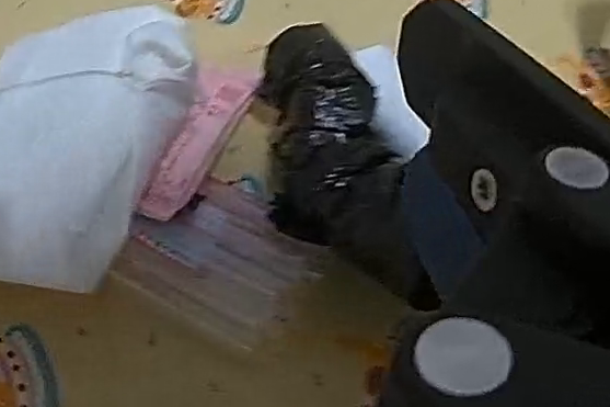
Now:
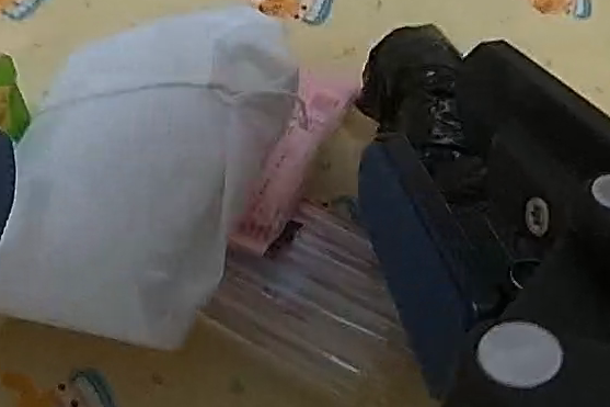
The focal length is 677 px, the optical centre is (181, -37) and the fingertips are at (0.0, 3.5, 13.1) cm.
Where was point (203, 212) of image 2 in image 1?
[113, 182]
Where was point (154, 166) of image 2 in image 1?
[75, 143]
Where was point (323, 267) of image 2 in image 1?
[226, 234]
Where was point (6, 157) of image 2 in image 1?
out of view
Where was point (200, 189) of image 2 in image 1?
[111, 162]
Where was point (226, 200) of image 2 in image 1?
[132, 172]
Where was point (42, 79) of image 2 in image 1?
out of view
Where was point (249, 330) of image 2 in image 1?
[159, 288]
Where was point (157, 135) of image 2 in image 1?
[77, 117]
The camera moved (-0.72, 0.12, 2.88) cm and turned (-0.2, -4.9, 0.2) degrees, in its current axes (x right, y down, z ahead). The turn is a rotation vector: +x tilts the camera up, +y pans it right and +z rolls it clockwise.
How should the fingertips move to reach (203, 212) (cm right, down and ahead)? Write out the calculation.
Match in image 1: (113, 182)
Lens distortion: too large to triangulate
Estimated depth ≈ 13.7 cm
Right of the camera ≈ 0.5 cm
Down from the camera ≈ 5.3 cm
Offset = (right, down, depth) - fingertips = (0.5, 5.3, 13.7) - (0.0, 3.5, 13.1) = (0.5, 1.8, 0.6) cm
Would the fingertips close on that exact spot? no
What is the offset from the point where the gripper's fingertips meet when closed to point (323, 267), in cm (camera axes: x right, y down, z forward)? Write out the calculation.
Match in image 1: (226, 234)
Lens distortion: too large to triangulate
Estimated depth ≈ 15.7 cm
Right of the camera ≈ 3.6 cm
Down from the camera ≈ 7.7 cm
Offset = (right, down, depth) - fingertips = (3.6, 7.7, 15.7) - (0.0, 3.5, 13.1) = (3.6, 4.2, 2.6) cm
Would the fingertips close on that exact spot? no
